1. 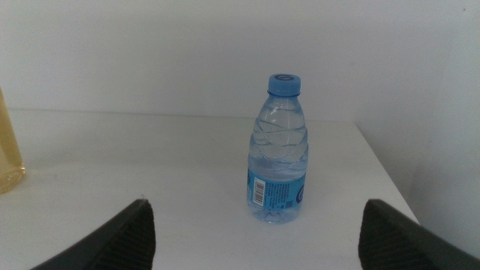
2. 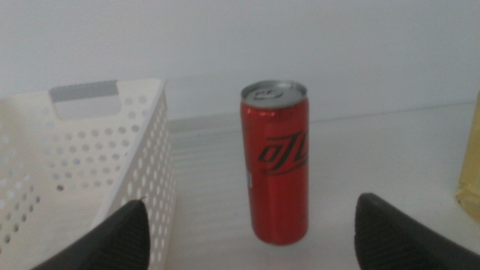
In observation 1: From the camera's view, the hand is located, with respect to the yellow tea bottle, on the right.
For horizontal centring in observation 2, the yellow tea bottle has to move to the left.
